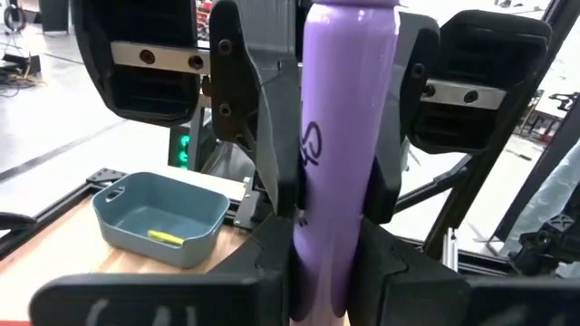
- Which is more close to camera, point (422, 127) or point (248, 219)?
(1) point (248, 219) (2) point (422, 127)
- (2)
- Which is more close to camera, point (512, 64) or the teal bin at (163, 217)?
(1) the teal bin at (163, 217) (2) point (512, 64)
- (2)
- Which is more close to camera, point (149, 189) or the yellow marker at (165, 237)?
(1) the yellow marker at (165, 237) (2) point (149, 189)
- (1)
- Which is more close to camera, point (446, 144) or point (358, 115)?
(1) point (358, 115) (2) point (446, 144)
- (1)
